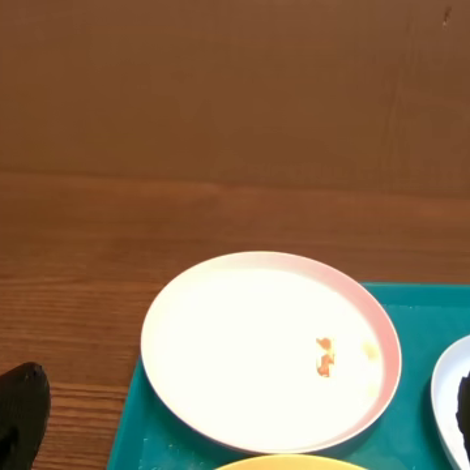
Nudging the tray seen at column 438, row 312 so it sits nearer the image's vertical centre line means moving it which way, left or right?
Left
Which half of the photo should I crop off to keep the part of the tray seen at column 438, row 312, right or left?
Left
